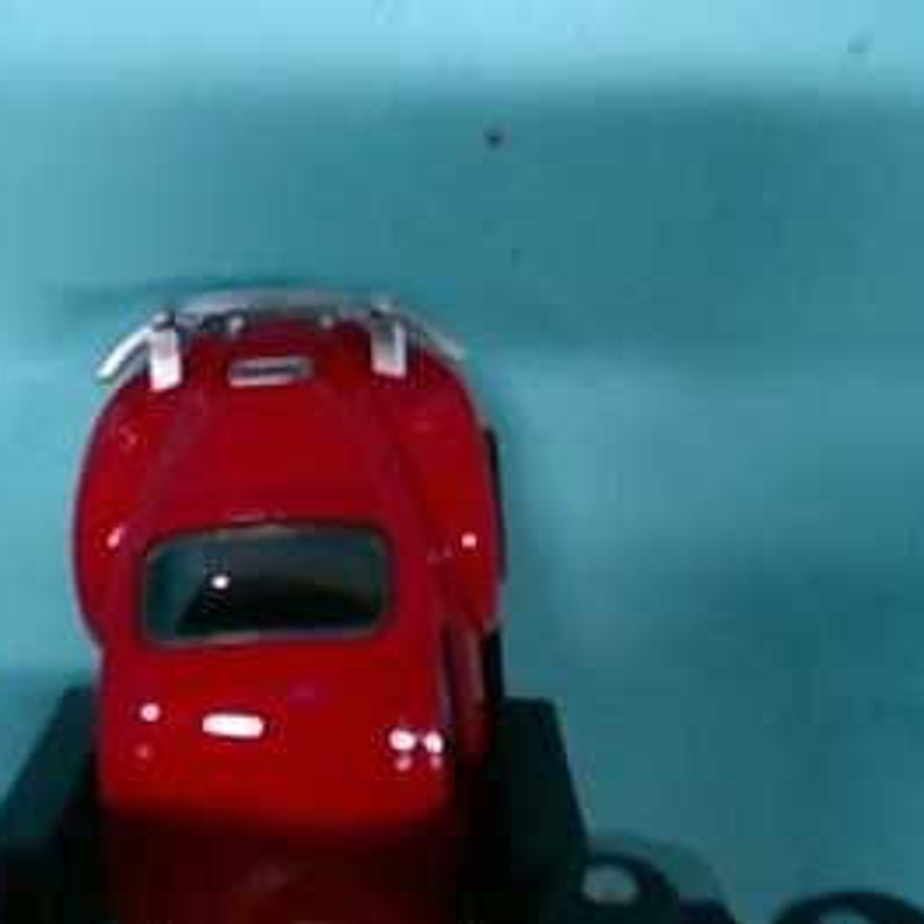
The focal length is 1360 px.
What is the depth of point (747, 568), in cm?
16.0
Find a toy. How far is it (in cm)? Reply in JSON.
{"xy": [288, 575], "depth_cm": 12.8}
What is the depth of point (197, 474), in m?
0.134
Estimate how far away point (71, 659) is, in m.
0.164
